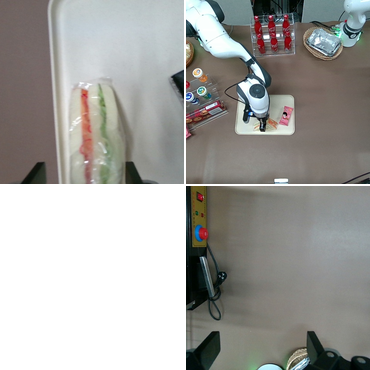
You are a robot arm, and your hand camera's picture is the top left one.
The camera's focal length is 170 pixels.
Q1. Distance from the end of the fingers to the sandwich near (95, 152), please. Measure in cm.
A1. About 1.5 centimetres straight-line.

